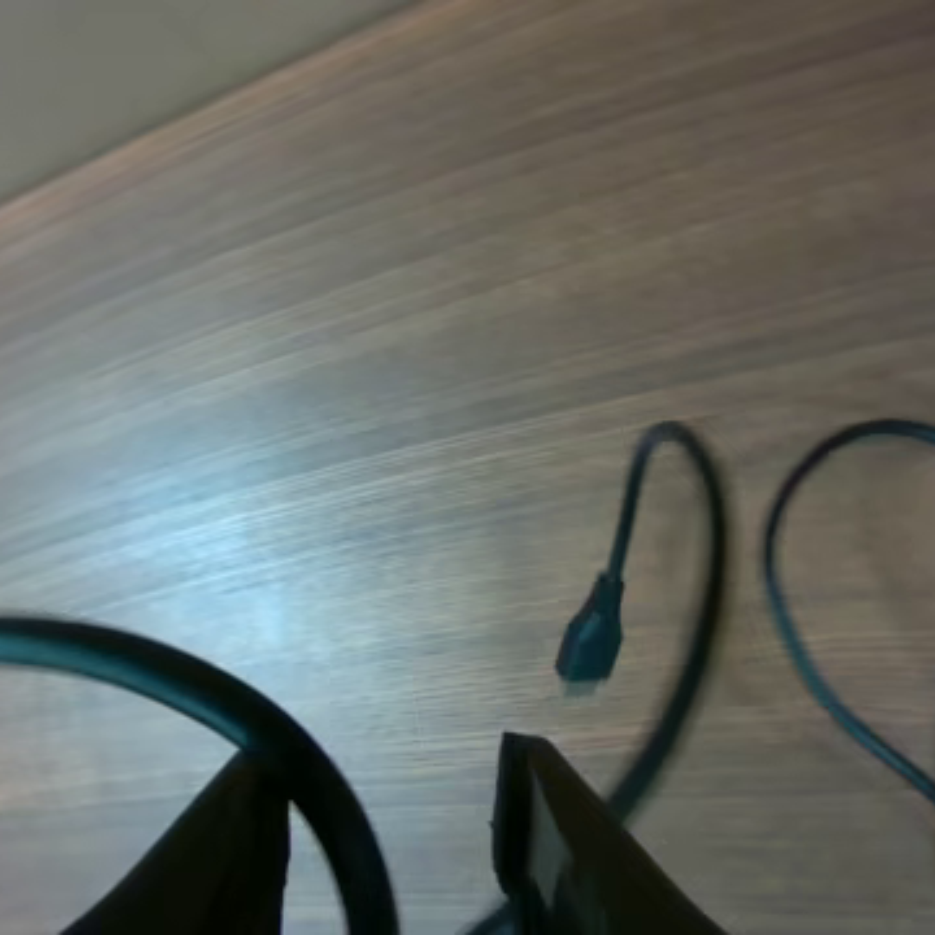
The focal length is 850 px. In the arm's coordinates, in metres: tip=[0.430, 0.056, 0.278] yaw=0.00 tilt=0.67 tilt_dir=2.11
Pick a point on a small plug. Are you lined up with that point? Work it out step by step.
Small plug: at (588, 650)
Where the gripper would land if it went straight down: (662, 636)
Offset right in the picture ≈ -0.032 m
Offset up in the picture ≈ -0.008 m
Picture right, in the arm's axes = (cos(yaw), sin(yaw)) = (cos(0.00), sin(0.00)) = (1.000, 0.000)
Picture up, in the arm's axes = (-sin(yaw), cos(yaw)) = (0.000, 1.000)
Move = offset right · picture right + offset up · picture up = -0.032 · (1.000, 0.000) + (-0.008) · (0.000, 1.000) = (-0.032, -0.008) m
New position = tip + move = (0.430, 0.056) + (-0.032, -0.008) = (0.398, 0.048) m
Distance to move = √((-0.032)² + (-0.008)²) = 0.033 m
Lined up (within 0.02 m)? 0.033 ≥ 0.02, so no
